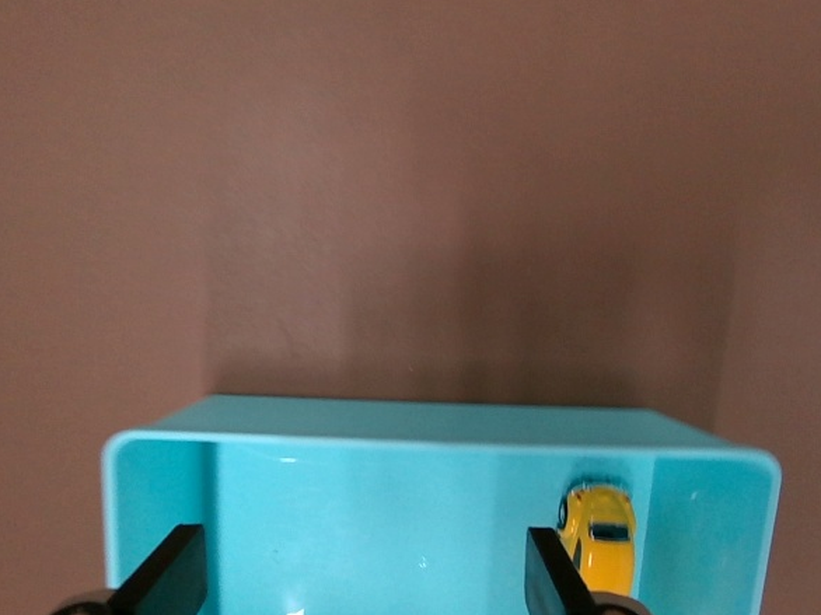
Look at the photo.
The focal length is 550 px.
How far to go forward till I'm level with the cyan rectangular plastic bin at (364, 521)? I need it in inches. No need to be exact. Roughly 7 in
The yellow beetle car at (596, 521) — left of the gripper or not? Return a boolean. False
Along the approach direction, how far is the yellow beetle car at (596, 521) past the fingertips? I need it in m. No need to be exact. Roughly 0.14 m
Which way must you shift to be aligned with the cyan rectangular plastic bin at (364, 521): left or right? Left
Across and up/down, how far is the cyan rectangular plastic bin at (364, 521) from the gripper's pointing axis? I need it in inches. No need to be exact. 1 in left, 3 in down
